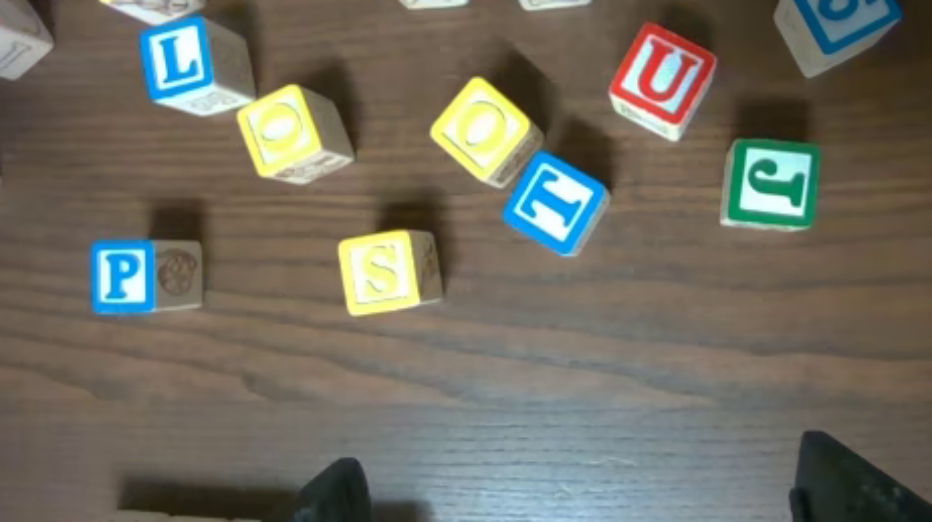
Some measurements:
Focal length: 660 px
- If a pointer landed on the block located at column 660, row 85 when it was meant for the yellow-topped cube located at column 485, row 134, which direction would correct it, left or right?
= left
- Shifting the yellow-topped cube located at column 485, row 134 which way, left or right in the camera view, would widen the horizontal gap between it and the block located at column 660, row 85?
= left
